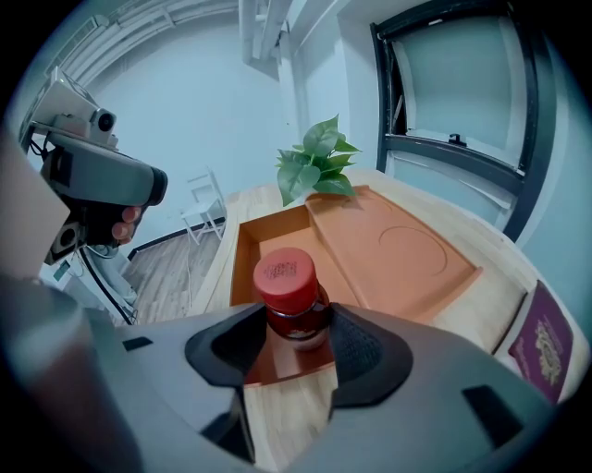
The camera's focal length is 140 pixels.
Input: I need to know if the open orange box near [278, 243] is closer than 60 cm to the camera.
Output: yes
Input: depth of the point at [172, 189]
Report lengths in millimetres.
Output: 1481
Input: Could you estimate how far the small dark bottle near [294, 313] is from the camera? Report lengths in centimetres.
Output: 7.3
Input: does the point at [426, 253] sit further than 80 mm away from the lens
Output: yes
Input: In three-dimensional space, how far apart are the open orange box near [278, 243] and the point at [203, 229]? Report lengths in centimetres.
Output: 203.3
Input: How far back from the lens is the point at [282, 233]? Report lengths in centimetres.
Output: 28.7
